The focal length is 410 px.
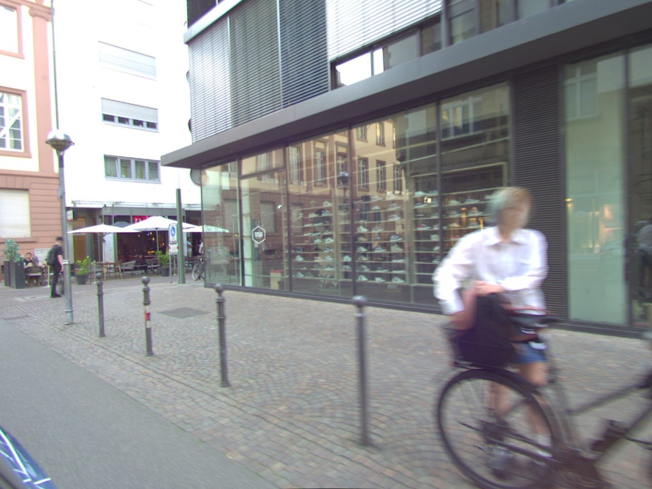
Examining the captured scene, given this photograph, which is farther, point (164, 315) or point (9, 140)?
point (9, 140)

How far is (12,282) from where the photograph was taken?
1560cm

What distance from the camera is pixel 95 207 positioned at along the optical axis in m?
20.9

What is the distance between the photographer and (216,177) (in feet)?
84.6

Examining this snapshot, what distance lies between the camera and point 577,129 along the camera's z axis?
5.86 metres

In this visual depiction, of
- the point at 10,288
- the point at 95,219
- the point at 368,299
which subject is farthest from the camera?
the point at 95,219

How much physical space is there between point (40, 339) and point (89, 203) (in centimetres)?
1557

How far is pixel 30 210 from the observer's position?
18.9 metres

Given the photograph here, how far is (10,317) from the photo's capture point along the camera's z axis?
390 inches

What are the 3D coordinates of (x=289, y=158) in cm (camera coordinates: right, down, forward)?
(-93, -212, 1027)

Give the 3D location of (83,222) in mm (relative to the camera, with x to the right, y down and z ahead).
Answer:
(-12841, -1145, 21711)

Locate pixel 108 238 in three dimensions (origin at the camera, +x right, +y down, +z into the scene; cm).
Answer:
(-1130, -29, 2128)

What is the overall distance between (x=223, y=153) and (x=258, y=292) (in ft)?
12.9

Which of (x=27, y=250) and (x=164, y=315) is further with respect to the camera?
(x=27, y=250)

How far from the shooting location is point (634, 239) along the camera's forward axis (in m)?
5.12

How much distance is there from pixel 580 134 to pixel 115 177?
72.2 ft

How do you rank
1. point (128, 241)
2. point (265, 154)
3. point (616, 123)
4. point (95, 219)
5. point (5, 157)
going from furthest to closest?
point (128, 241), point (95, 219), point (5, 157), point (265, 154), point (616, 123)

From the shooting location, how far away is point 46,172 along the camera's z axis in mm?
19336

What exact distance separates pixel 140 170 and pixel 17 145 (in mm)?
5508

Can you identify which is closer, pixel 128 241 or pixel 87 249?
pixel 87 249

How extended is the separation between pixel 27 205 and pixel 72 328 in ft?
48.5

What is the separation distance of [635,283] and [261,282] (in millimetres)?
9014

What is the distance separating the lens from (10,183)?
18.4 metres
